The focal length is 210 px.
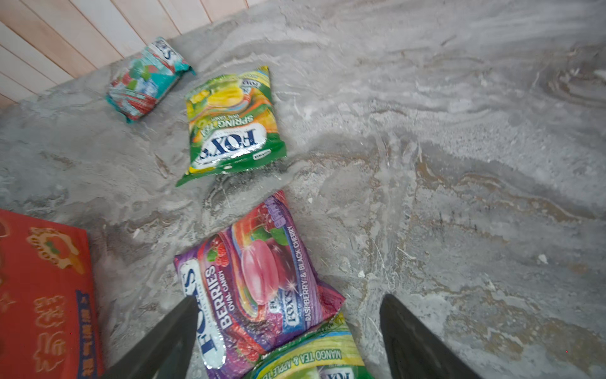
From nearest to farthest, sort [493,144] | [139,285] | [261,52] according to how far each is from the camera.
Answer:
[493,144], [139,285], [261,52]

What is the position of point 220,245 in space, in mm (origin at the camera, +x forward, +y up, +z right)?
(217, -57, -69)

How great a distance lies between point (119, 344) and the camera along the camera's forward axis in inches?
9.47

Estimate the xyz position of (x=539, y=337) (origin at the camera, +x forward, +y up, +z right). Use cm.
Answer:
(15.8, -10.5, 18.7)

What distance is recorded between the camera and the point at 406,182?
0.718ft

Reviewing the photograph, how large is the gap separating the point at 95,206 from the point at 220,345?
0.29 metres

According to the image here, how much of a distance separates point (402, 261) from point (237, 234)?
161 millimetres

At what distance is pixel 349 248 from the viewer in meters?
0.21

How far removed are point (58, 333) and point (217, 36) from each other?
0.44m

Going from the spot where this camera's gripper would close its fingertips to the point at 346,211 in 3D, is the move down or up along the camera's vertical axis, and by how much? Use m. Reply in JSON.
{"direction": "up", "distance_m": 0.025}

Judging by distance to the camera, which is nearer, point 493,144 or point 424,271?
point 424,271

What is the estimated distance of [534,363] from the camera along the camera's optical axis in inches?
6.06

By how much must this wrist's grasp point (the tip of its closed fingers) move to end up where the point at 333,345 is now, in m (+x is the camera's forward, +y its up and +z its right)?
(0.074, -0.068, 0.037)

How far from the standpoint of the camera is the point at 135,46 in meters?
0.44

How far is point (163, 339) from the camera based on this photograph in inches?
2.56

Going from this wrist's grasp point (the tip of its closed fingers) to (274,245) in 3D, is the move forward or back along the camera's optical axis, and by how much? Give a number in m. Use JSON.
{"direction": "forward", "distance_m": 0.107}

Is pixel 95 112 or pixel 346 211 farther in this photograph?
pixel 95 112

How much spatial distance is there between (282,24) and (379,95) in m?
0.22

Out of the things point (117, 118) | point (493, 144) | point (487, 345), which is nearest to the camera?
point (487, 345)

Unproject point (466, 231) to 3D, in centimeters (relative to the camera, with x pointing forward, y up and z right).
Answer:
(19.1, -3.9, 16.1)

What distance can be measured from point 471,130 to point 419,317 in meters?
0.18

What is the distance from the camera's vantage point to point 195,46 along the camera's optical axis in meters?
0.40

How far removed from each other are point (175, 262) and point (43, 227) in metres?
0.15

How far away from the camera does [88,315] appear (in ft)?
0.77

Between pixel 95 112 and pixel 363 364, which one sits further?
pixel 95 112

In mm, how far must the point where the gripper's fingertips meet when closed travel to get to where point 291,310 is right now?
95

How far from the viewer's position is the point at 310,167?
0.25 m
